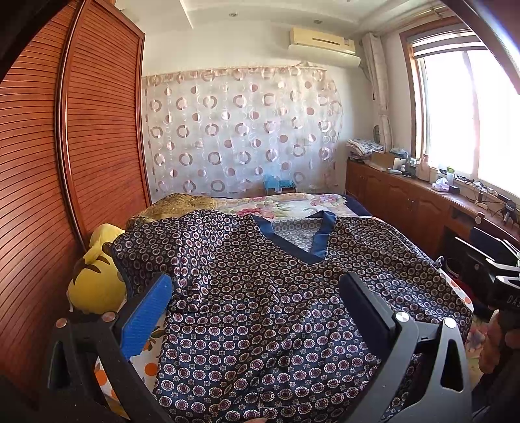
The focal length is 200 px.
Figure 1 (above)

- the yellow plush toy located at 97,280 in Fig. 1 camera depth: 44.1 cm
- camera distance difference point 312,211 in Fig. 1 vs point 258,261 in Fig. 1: 89.8 cm
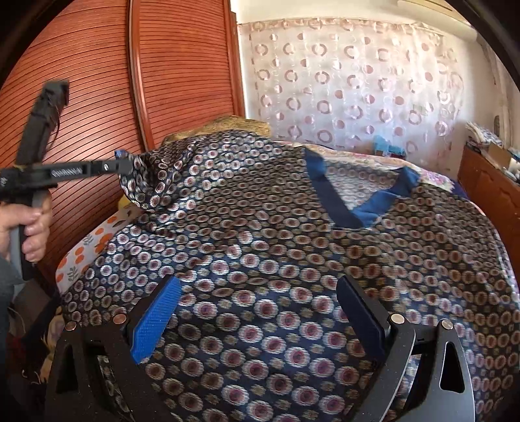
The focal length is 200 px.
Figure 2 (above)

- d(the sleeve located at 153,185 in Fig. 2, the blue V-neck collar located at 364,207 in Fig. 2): 30.6 cm
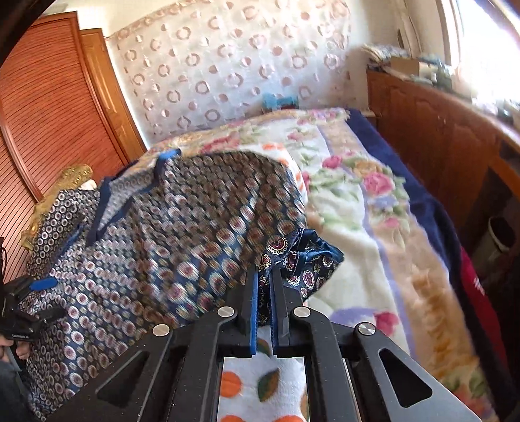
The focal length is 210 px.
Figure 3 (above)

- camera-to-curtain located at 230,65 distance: 152.9 cm
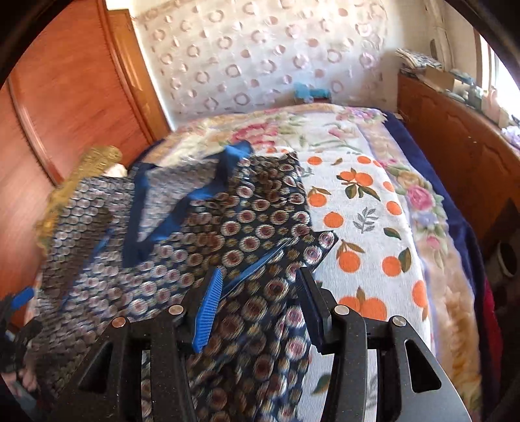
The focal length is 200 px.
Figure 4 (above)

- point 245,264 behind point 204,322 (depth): 8.7 cm
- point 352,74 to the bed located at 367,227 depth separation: 106.2 cm
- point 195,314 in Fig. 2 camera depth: 14.0 cm
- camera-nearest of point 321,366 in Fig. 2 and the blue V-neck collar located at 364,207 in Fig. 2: point 321,366 in Fig. 2
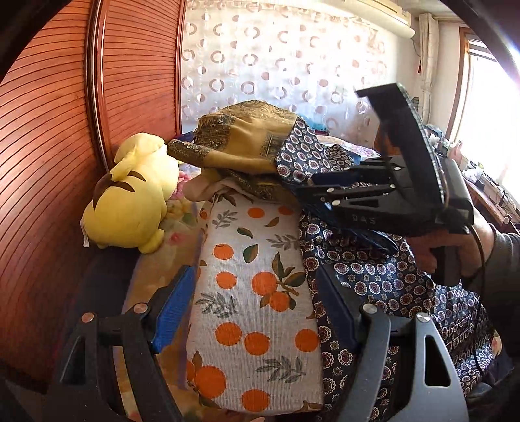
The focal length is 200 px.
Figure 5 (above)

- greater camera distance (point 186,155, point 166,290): point 186,155
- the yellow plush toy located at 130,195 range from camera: 39.2 cm
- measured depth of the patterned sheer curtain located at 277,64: 150.7 cm
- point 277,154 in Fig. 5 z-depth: 24.5 cm
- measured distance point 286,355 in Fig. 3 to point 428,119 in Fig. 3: 132.6 cm
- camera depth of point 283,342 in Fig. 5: 13.5 cm
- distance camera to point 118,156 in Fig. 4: 37.5 cm
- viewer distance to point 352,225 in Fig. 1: 50.5 cm
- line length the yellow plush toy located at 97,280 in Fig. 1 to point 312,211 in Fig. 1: 122.1 cm
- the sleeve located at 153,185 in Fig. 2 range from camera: 27.2 cm
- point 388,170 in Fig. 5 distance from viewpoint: 14.2 cm
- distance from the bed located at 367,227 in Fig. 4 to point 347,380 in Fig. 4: 15.5 cm
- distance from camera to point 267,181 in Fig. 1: 214.3 cm
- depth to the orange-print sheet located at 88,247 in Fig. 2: 22.9 cm
